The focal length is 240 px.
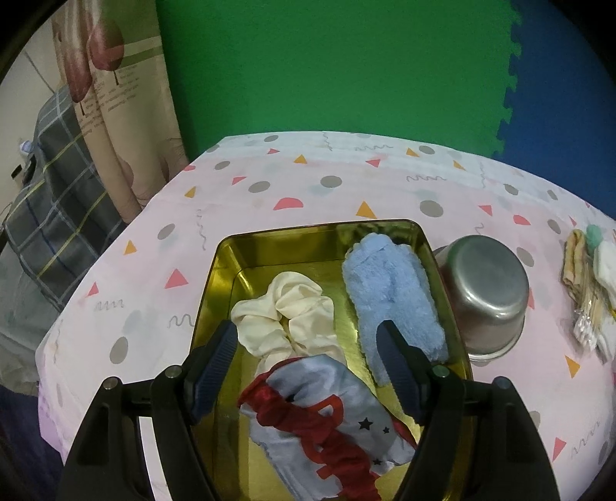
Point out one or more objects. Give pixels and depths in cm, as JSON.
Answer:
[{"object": "fluffy light-blue cloth", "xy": [388, 292], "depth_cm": 17.1}, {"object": "cream satin scrunchie", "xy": [289, 315], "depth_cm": 17.9}, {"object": "rectangular gold metal tin", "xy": [246, 250], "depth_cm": 21.9}, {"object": "red-trimmed pale-blue garment", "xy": [331, 420], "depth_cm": 12.2}]

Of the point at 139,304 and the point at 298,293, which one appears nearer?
the point at 298,293

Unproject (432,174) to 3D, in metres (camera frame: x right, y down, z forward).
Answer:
(0.197, -0.137, 0.317)

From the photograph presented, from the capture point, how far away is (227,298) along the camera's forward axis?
203 mm

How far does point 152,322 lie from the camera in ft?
0.685

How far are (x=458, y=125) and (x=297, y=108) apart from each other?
338mm

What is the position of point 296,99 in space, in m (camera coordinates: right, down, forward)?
(-0.022, -0.347, 0.420)

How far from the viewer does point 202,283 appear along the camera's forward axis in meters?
0.236

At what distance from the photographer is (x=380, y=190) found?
0.302m

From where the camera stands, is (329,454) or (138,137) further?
(138,137)

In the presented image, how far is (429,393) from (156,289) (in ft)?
0.914

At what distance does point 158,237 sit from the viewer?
0.300 m

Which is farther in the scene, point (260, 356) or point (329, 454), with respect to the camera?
point (260, 356)

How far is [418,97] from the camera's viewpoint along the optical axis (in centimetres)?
33.3

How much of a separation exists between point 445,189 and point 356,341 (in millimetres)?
257

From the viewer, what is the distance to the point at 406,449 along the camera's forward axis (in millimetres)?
104

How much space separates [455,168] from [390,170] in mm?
128

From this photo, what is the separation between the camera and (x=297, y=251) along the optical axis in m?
0.224
